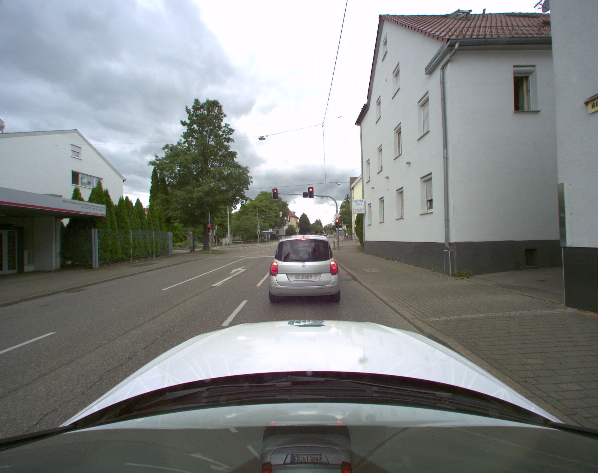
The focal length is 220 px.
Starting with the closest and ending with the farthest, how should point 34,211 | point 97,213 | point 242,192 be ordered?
point 34,211 → point 97,213 → point 242,192

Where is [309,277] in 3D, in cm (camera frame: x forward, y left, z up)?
(492, -15, -91)

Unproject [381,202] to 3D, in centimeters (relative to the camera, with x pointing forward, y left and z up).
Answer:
(1341, -466, 193)

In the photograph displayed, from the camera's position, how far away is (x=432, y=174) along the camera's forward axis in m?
8.00

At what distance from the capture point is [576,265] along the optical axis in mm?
3811

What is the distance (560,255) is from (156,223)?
21.2m

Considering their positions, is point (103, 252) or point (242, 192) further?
point (242, 192)

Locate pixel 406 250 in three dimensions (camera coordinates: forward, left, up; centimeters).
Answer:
(1010, -466, -69)

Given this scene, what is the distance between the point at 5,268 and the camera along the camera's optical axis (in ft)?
35.3

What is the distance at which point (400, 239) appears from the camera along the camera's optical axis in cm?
1065

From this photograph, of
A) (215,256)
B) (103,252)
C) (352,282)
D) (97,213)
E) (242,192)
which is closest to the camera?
(352,282)

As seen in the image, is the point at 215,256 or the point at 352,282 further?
the point at 215,256

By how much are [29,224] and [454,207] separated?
1998 cm

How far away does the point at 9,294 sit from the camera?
6827 millimetres

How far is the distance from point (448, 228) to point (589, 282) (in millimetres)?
3620

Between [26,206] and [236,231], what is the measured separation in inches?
1630

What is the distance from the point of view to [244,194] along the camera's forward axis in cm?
3013

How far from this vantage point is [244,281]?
25.1 ft

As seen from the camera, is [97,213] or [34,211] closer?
[34,211]

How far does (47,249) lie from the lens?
38.9 ft

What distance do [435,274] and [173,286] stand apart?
8591 mm

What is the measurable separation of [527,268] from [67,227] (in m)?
20.9

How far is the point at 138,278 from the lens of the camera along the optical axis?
9.79 meters
